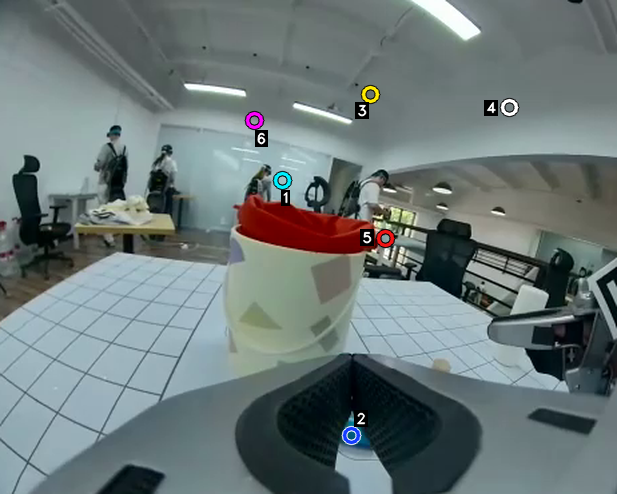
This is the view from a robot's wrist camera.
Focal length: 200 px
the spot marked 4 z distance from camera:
1.5 m.
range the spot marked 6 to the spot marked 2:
5.3 m.
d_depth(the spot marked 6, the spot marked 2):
4.1 m.
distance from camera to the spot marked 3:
3.6 m.
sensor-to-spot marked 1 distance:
4.7 m.
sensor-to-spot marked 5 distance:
2.6 m.
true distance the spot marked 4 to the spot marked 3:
2.8 m.
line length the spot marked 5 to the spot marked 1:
3.1 m.
